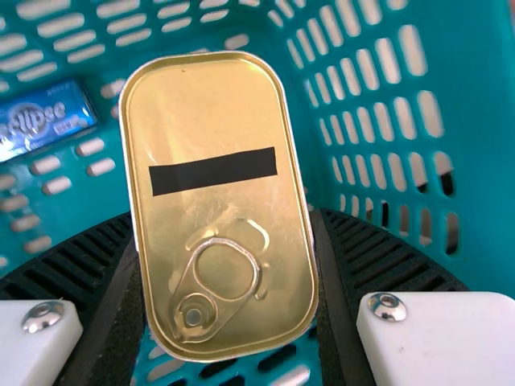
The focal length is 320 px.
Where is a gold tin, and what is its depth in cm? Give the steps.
Location: (218, 202)
Edge pixels: (195, 54), (242, 356)
Span in the image = sqrt((242 - 195)**2 + (356 - 54)**2) = 306 px
Real span ~ 10.2 cm
Depth = focal length * real span / span in the image = 320 * 10.2 / 306 = 10.7 cm
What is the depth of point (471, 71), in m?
0.136
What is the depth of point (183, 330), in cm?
9.8
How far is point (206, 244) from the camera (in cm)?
10.3
